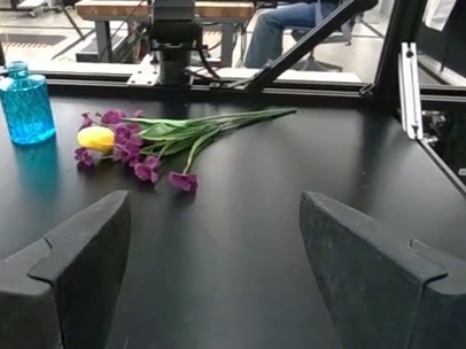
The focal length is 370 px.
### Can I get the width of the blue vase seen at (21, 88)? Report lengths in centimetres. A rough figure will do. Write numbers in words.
six centimetres

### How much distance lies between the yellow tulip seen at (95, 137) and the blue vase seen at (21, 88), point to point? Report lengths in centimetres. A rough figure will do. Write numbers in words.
thirteen centimetres

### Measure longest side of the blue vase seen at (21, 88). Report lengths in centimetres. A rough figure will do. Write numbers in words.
eleven centimetres

